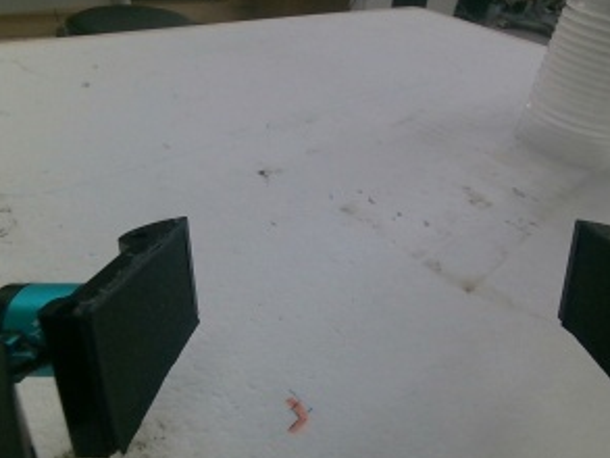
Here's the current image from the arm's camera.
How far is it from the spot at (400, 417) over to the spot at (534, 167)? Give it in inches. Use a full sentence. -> The estimated distance from the spot at (534, 167) to the spot at (400, 417) is 8.4 inches.
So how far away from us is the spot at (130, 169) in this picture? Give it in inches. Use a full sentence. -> The camera depth at the spot at (130, 169) is 9.2 inches.
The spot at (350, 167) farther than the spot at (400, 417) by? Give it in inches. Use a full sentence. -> With the spot at (400, 417) set to zero depth, the spot at (350, 167) sits at 4.8 inches.
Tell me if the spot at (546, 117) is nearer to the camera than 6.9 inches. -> no
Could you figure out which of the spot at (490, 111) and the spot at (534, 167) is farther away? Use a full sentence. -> Comparing the spot at (490, 111) with the spot at (534, 167), the object at greater depth is the spot at (490, 111).
